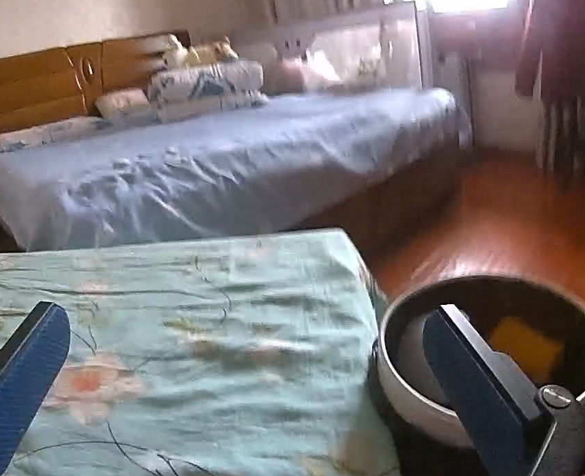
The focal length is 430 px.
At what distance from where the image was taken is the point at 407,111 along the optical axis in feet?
5.099

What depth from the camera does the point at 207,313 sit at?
46.3 centimetres

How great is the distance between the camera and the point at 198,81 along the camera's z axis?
197.9 cm

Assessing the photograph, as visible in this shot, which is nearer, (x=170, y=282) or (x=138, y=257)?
(x=170, y=282)

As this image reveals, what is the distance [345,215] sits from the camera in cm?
130.9

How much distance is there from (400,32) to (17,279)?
2027 mm

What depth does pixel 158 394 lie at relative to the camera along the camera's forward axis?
1.130 feet

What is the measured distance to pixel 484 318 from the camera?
40.4 centimetres

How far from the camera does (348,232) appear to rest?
1.351m

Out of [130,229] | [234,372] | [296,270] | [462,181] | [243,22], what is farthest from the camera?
[243,22]

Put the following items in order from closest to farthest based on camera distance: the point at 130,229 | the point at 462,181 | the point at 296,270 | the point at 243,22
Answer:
1. the point at 296,270
2. the point at 130,229
3. the point at 462,181
4. the point at 243,22

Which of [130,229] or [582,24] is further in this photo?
[582,24]

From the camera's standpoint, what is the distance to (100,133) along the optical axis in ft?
6.360

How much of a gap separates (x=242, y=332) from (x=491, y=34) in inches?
104.97

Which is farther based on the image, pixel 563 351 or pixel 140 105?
pixel 140 105

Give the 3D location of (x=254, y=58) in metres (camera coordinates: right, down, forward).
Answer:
(-0.236, -1.184, 2.632)

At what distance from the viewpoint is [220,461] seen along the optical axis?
0.897 feet

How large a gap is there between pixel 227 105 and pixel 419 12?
1.088 meters

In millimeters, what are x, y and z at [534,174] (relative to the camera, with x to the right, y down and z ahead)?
(1421, -317, 2173)

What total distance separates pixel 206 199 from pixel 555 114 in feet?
7.021

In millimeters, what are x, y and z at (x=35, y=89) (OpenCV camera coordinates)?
(-1648, -926, 2248)

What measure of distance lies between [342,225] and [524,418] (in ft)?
4.114

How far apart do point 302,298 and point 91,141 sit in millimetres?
1528
